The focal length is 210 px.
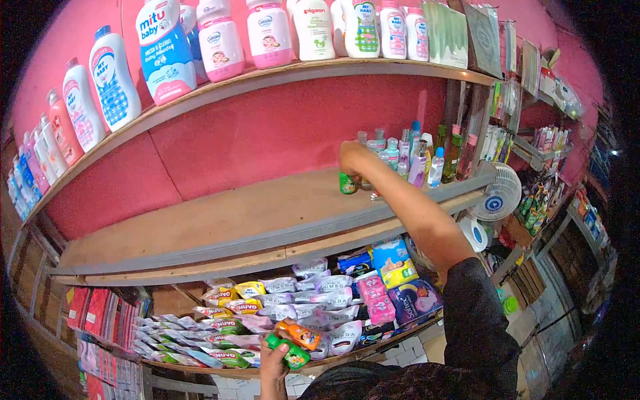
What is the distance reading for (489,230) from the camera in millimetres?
1060

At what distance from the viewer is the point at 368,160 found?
1.180ft

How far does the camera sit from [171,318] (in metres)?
0.574

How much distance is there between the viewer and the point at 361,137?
1.785 feet

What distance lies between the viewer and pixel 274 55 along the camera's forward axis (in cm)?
24.5

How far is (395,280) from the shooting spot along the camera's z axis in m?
0.626

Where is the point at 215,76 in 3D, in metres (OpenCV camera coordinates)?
(-0.148, -0.190, 0.247)

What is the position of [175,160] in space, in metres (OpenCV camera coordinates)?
(-0.427, -0.122, 0.528)

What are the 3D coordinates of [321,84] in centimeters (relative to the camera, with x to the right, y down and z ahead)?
(2.9, -33.7, 53.1)

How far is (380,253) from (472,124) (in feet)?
1.906

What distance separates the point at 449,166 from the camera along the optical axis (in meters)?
0.525

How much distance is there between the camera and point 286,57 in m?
0.257

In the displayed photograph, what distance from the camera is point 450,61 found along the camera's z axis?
0.976 ft
